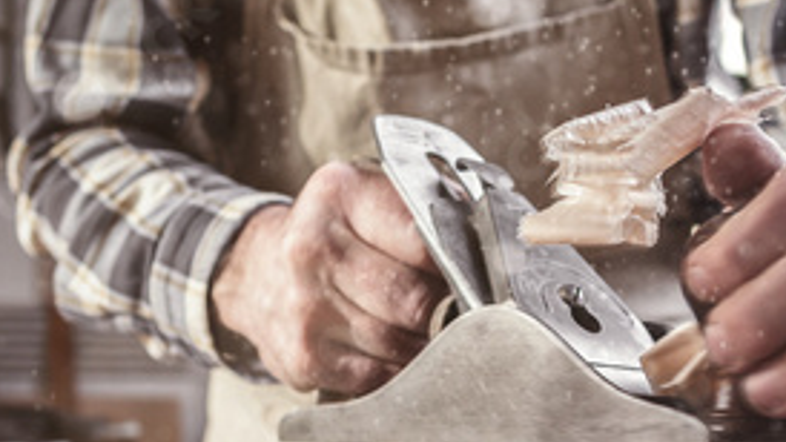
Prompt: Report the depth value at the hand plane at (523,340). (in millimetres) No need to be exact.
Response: 768

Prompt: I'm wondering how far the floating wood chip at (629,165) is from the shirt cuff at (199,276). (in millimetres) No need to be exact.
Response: 339

